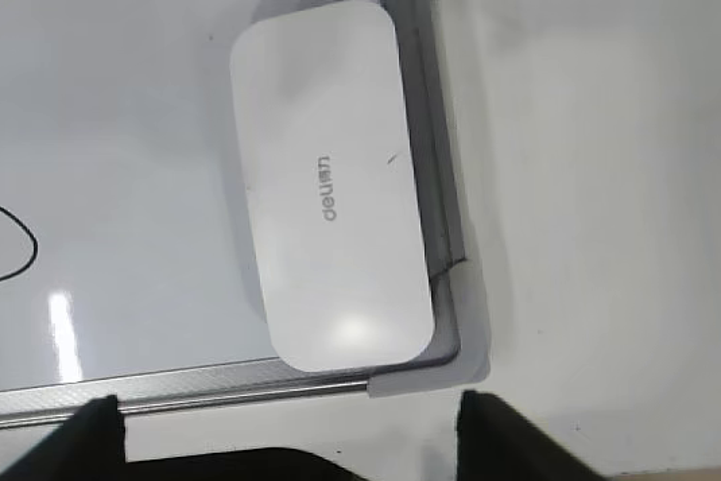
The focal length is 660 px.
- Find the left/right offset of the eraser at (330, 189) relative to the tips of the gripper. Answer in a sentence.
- Measured sideways from the fingers, the position of the eraser at (330, 189) is 18 millimetres right.
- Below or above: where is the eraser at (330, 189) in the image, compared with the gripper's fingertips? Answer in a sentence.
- The eraser at (330, 189) appears above the gripper's fingertips in the image.
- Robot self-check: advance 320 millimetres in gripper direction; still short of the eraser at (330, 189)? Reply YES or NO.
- NO
